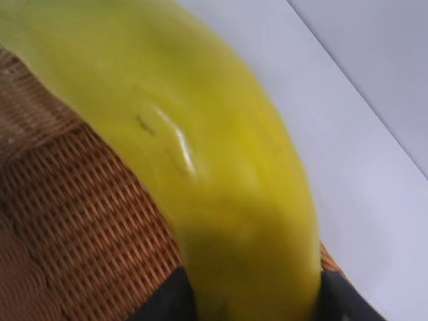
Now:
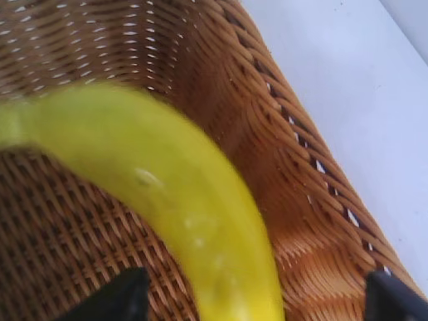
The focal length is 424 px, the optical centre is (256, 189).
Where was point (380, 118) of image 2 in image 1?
[306, 115]
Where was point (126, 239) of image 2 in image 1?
[122, 205]
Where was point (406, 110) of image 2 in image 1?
[327, 109]
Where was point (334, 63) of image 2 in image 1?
[271, 76]
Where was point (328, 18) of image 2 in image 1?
[265, 43]
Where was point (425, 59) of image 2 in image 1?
[341, 70]
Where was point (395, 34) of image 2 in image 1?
[318, 52]
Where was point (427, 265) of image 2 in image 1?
[343, 220]
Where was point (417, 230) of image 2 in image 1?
[335, 195]
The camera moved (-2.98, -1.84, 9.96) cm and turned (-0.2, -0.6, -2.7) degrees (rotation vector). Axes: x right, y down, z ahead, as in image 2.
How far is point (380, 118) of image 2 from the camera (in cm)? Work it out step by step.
Match in image 1: (306, 115)
Lens distortion: small
With the camera's turn undone = (306, 115) rotated by (0.2, 0.6, 2.7) degrees = (314, 116)
Shift in x = 314 − 380 = -66 px
Pixels from centre = 314 − 256 = 58 px
Depth = (focal length × move right − pixels from centre × move ahead) / shift = (424 × (-2.98) − 58 × 9.96) / (-66) = (-1263.52 − 577.68) / (-66) = -1841.2 / (-66) = 27.9 cm
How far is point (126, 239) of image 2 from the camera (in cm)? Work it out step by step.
Match in image 1: (122, 205)
Lens distortion: small
With the camera's turn undone = (122, 205) rotated by (0.2, 0.6, 2.7) degrees = (126, 197)
Shift in y = 197 − 239 = -42 px
Pixels from centre = 197 − 189 = 8 px
Depth = (focal length × move down − pixels from centre × move ahead) / shift = (424 × (-1.84) − 8 × 9.96) / (-42) = (-780.16 − 79.68) / (-42) = -859.84 / (-42) = 20.5 cm
